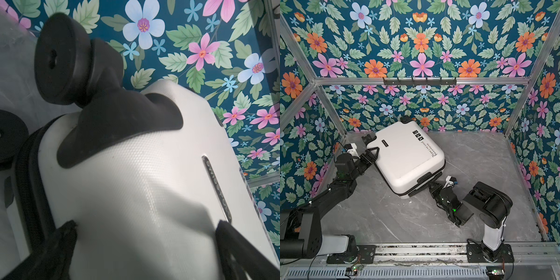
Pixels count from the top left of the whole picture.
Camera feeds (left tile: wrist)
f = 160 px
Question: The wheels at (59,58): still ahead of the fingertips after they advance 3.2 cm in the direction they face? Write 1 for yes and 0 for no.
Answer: 1

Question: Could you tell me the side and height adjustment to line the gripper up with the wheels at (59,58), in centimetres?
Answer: Left: 5.8 cm, up: 8.7 cm.

